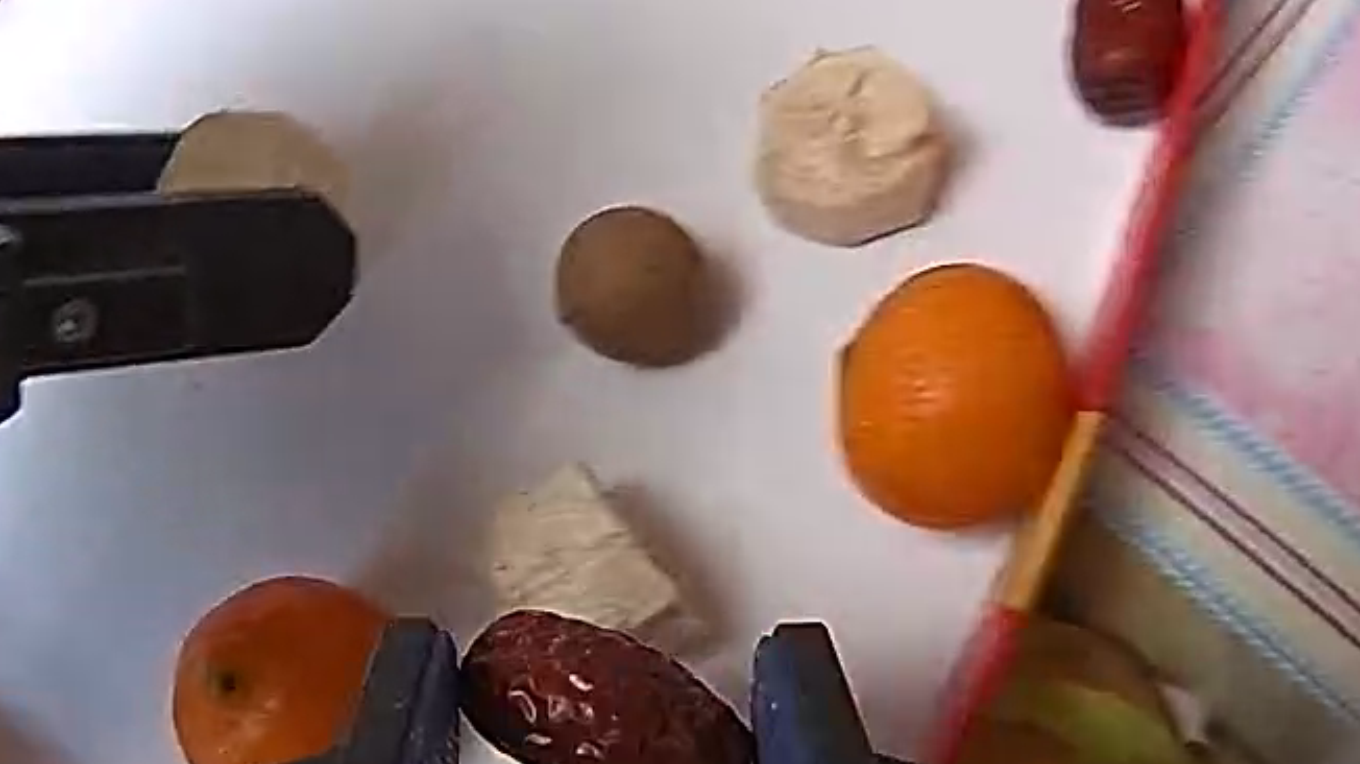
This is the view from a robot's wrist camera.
1. If a sonar at the camera pinged, whose echo would come back first, the brown round fruit seen at column 637, row 280 or the dark red date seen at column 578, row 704?
the dark red date
2. If a background remover erased everything farther away than the nearer of the brown round fruit seen at column 637, row 280 and the dark red date, would the brown round fruit seen at column 637, row 280 survive?
no
3. Would turning the camera left swing it away from or toward the orange seen at column 950, row 374?
away from
4. Leave the rightmost of the two items and take the other. Which one gets taken, the orange seen at column 950, row 374 or the dark red date?
the dark red date
